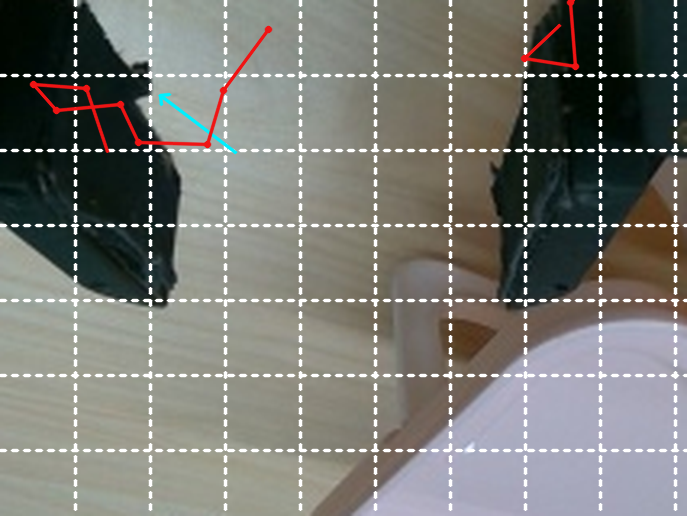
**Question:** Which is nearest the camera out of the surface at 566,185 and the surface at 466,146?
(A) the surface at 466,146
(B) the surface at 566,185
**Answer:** (B) the surface at 566,185

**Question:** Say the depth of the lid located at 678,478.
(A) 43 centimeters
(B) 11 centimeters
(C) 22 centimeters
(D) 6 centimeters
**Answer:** (C) 22 centimeters

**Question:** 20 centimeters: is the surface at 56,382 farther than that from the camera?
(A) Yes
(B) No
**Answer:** (A) Yes

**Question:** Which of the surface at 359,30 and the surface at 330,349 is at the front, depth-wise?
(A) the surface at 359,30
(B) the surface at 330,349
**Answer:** (A) the surface at 359,30

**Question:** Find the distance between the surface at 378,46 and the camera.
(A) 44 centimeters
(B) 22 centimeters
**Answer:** (B) 22 centimeters

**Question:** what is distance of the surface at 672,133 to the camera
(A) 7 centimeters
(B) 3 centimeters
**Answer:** (A) 7 centimeters

